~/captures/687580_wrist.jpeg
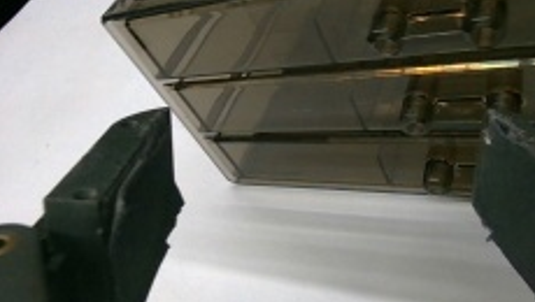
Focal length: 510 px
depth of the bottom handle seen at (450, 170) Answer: approx. 18 cm
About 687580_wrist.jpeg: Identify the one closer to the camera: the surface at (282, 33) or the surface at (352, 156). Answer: the surface at (282, 33)
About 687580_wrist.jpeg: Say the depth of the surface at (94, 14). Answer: approx. 48 cm
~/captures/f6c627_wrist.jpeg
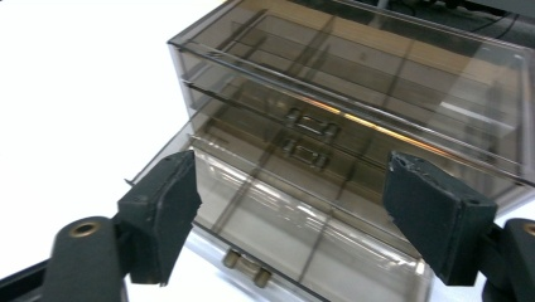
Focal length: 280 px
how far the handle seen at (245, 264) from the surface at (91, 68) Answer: approx. 31 cm
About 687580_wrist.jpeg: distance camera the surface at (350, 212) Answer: approx. 21 cm
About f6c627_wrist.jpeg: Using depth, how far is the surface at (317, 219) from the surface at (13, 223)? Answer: approx. 24 cm
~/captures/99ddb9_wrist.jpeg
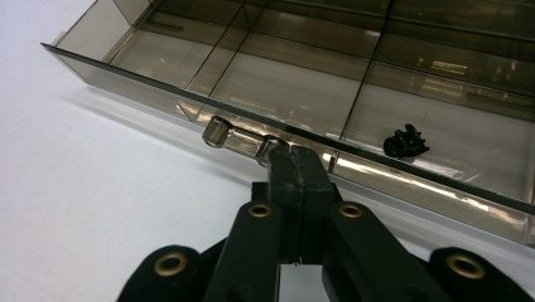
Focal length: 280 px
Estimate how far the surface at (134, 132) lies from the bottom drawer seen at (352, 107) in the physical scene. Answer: approx. 11 cm
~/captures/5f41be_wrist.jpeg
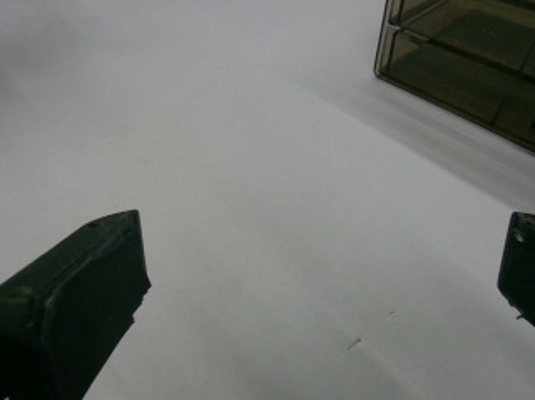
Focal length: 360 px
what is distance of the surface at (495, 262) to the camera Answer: approx. 15 cm
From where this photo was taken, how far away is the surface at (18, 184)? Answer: approx. 20 cm
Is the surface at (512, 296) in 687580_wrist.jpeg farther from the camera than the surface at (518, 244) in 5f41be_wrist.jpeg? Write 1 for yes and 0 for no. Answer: 1
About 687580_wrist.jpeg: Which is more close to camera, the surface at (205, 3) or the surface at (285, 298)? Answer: the surface at (205, 3)
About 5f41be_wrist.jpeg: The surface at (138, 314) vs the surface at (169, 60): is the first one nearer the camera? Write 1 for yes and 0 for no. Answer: 1
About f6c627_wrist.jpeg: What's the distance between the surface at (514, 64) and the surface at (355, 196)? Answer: approx. 15 cm
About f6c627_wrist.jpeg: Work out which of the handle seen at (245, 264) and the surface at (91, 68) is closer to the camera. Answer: the handle seen at (245, 264)
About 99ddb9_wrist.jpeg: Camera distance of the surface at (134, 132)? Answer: approx. 14 cm
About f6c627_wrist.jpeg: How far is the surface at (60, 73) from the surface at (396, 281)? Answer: approx. 41 cm
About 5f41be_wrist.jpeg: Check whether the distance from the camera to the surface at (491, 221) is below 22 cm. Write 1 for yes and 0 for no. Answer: 1
